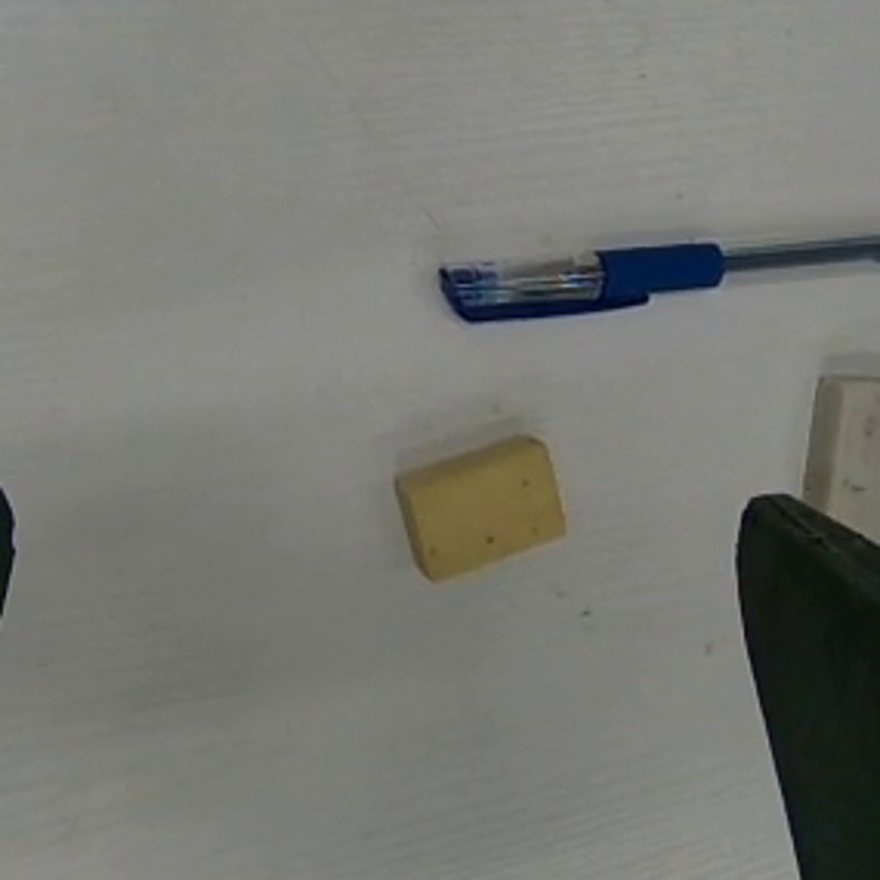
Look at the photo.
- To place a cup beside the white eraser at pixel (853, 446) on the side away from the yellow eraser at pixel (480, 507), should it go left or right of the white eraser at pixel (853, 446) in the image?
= right
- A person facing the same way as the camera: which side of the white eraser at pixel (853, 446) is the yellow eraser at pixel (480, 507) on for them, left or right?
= left
